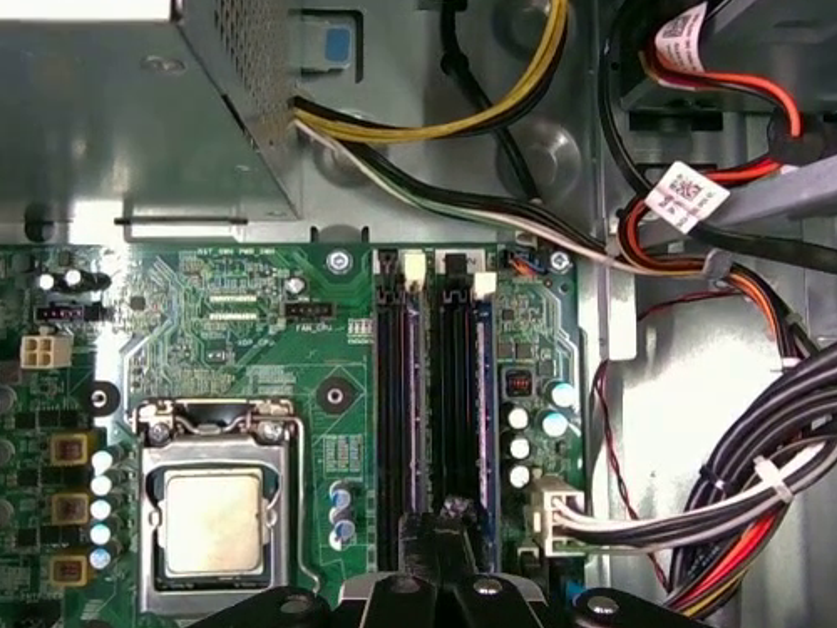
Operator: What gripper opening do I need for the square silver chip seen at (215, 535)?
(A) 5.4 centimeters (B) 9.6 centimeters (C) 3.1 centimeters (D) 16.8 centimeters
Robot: (C)
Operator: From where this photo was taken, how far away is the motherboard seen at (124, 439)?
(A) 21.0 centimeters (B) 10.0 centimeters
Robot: (A)
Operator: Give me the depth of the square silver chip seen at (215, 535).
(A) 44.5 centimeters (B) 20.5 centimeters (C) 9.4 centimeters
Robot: (B)
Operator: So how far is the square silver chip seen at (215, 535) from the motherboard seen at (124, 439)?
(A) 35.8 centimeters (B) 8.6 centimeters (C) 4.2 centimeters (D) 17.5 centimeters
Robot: (C)
